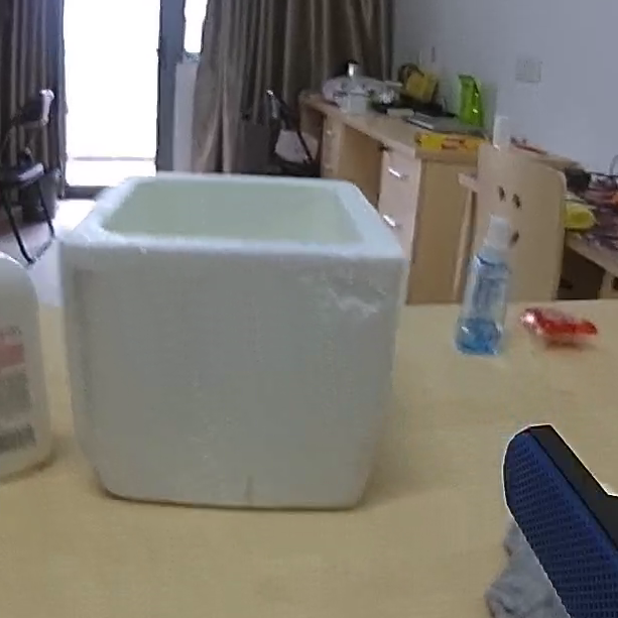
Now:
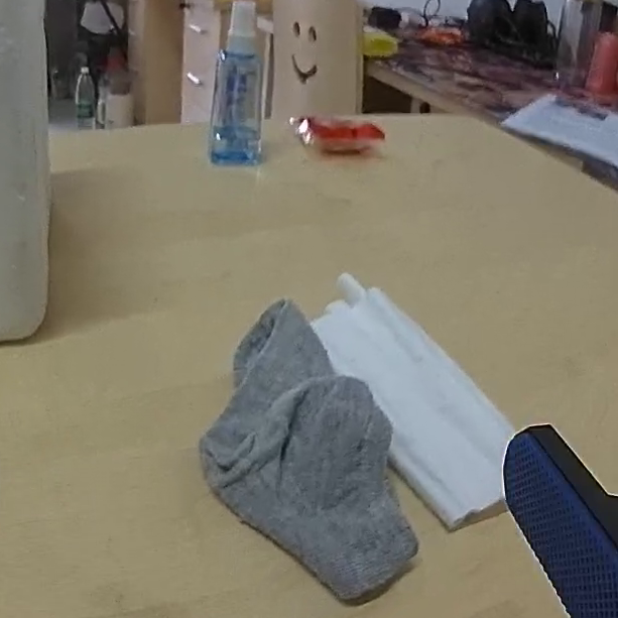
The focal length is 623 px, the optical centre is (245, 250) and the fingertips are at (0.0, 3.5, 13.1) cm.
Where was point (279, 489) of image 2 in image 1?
out of view
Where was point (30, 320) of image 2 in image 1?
[357, 493]
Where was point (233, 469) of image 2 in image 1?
[516, 612]
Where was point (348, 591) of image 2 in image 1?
out of view
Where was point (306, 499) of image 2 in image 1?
out of view
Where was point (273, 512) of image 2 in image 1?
out of view
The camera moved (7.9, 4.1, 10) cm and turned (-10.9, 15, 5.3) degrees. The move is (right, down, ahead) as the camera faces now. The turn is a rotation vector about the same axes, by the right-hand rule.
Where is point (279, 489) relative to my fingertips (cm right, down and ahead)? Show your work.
In image 1: out of view, so can't triangulate
Estimated depth ~ 19.8 cm
Right of the camera ~ 1.1 cm
Down from the camera ~ 8.0 cm
From the fingertips = (right, down, depth) - fingertips = (1.1, 8.0, 19.8) - (0.0, 3.5, 13.1) = (1.1, 4.5, 6.7) cm
Would the fingertips close on that exact spot? no
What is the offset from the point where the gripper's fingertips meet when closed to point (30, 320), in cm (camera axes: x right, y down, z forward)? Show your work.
In image 1: (357, 493)
Lens distortion: too large to triangulate
Estimated depth ~ 27.0 cm
Right of the camera ~ -9.8 cm
Down from the camera ~ 3.1 cm
From the fingertips = (right, down, depth) - fingertips = (-9.8, 3.1, 27.0) - (0.0, 3.5, 13.1) = (-9.8, -0.4, 13.9) cm
Would the fingertips close on that exact spot? no
